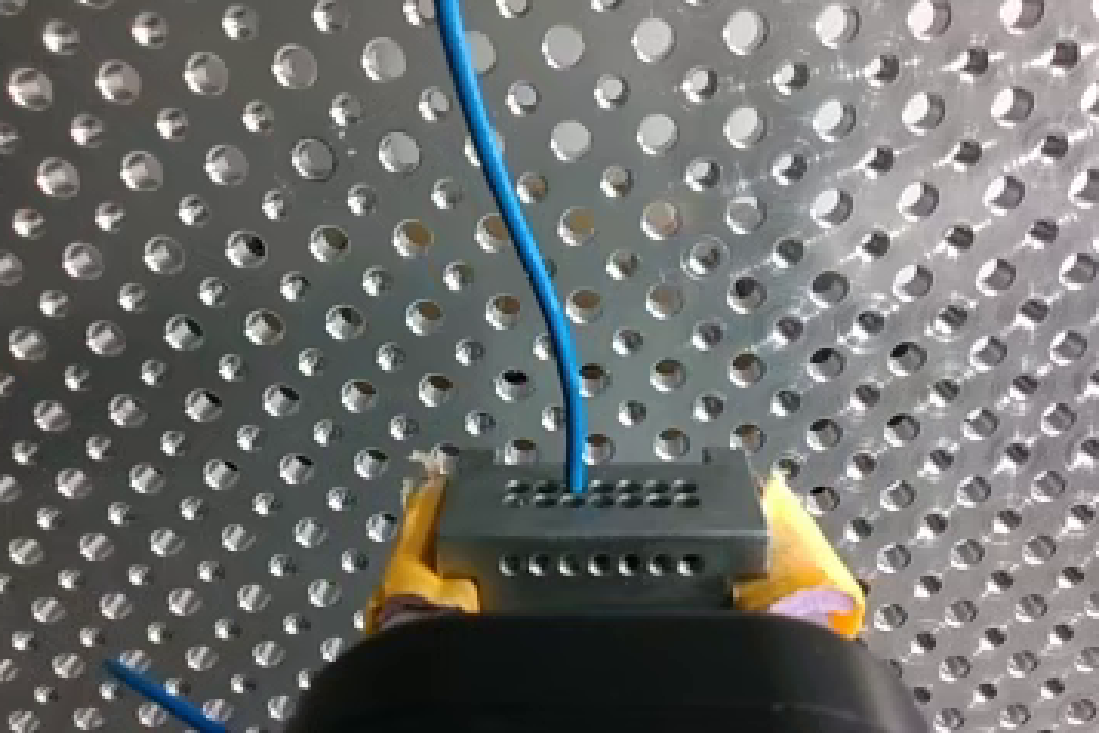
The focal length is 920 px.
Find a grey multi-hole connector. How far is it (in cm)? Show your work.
Location: (641, 543)
Edges: (438, 533), (764, 529)
Apparent span = √((764 - 438)² + (533 - 529)²) = 326 px
True span ≈ 4.3 cm
Depth = focal length · true span / apparent span = 920 · 4.3 / 326 = 12.1 cm
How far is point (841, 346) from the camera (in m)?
0.236
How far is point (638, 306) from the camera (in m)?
0.231
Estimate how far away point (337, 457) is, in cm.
24.8
